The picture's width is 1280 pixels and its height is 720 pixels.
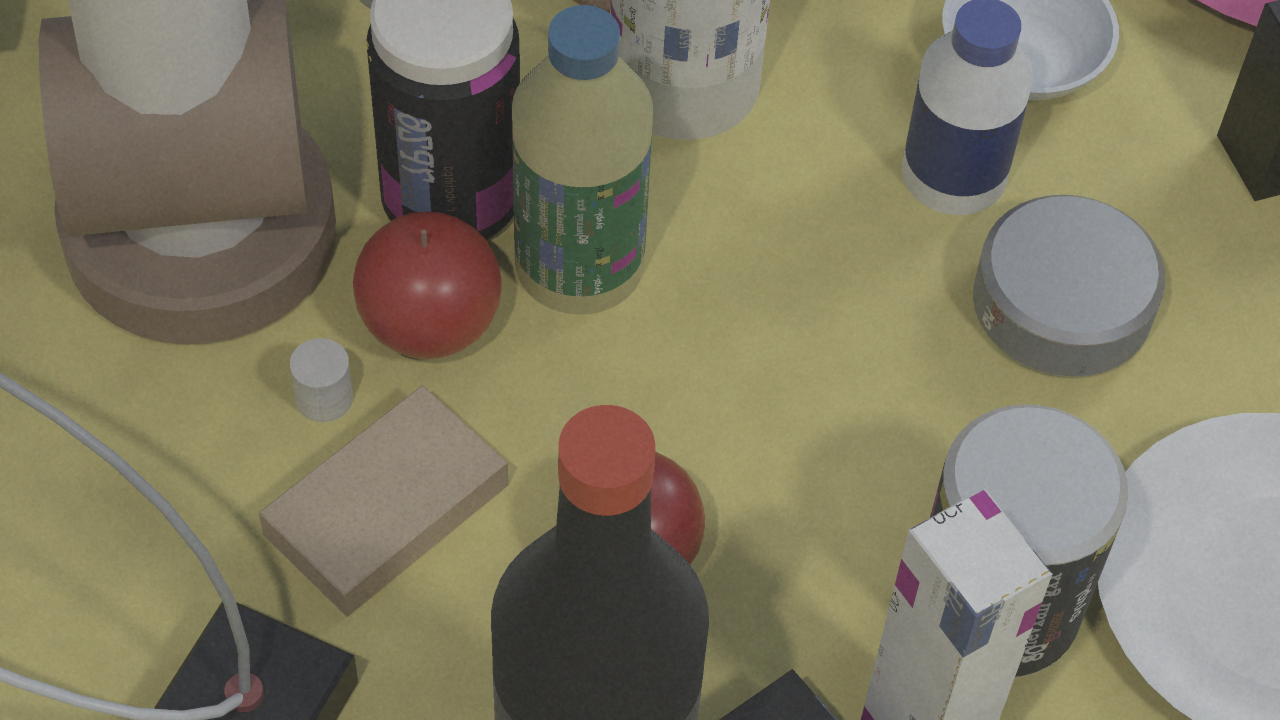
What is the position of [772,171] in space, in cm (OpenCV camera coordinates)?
(6.5, -9.2, 119.7)

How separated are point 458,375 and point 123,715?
24.7 cm

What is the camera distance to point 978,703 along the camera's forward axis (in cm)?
94.8

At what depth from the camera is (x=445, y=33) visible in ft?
3.48

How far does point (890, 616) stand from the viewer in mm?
939

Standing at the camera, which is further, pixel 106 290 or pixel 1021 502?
pixel 106 290

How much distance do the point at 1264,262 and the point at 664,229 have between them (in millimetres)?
288

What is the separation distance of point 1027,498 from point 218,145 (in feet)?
1.22

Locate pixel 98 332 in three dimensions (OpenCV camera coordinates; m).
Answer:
(-0.250, -0.013, 1.133)

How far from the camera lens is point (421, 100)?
3.507 ft

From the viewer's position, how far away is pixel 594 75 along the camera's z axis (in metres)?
1.03

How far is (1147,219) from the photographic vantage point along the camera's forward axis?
1188 mm

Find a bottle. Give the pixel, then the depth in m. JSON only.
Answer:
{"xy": [600, 593], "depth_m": 0.803}

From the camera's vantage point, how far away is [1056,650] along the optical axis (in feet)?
3.41

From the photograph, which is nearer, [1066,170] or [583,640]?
[583,640]

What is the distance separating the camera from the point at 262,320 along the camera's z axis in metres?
1.13

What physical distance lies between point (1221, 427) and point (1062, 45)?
0.24 meters

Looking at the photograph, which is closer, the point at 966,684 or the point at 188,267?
the point at 966,684
